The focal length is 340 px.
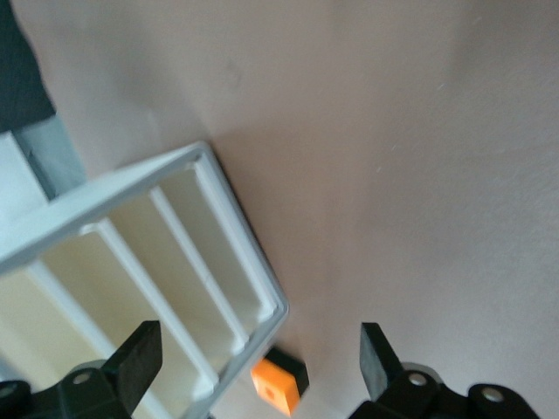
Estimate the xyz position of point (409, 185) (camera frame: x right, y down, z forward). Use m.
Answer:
(0.108, -0.024, 0.288)

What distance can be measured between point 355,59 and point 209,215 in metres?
0.275

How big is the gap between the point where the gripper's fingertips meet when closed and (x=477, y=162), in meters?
0.199

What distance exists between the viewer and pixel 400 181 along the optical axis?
291 mm

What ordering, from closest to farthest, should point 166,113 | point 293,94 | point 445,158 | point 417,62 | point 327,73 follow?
point 417,62 → point 445,158 → point 327,73 → point 293,94 → point 166,113

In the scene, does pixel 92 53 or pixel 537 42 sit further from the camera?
pixel 92 53

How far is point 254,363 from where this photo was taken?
2.105 feet

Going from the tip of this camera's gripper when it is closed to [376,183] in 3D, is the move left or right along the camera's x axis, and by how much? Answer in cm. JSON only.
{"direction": "right", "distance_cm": 9.5}

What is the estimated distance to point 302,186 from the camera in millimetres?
365

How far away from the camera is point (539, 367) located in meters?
0.303

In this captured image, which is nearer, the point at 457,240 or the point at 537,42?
the point at 537,42

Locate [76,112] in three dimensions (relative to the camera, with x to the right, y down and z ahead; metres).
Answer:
(-0.377, -0.185, 0.615)

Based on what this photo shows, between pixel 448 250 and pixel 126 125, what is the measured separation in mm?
485

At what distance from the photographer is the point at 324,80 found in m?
0.286

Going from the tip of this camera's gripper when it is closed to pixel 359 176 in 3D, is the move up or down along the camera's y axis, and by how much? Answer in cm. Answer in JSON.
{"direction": "up", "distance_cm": 9.6}

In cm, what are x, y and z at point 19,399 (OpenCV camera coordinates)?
(-7.4, 5.2, 9.5)

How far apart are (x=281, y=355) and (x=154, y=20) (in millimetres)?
546

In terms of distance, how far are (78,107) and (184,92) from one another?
32.1 cm

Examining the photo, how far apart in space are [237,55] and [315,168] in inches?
5.25

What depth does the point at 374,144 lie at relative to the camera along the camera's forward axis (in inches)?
11.35

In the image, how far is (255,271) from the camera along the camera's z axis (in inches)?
18.80

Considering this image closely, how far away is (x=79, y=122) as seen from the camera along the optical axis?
630mm

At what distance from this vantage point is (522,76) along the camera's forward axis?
8.02 inches

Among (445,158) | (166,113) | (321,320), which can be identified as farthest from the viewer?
(321,320)

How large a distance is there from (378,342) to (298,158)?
245mm

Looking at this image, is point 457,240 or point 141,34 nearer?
point 457,240

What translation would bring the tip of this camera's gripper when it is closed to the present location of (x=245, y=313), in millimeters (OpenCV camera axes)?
(-44, 87, 337)
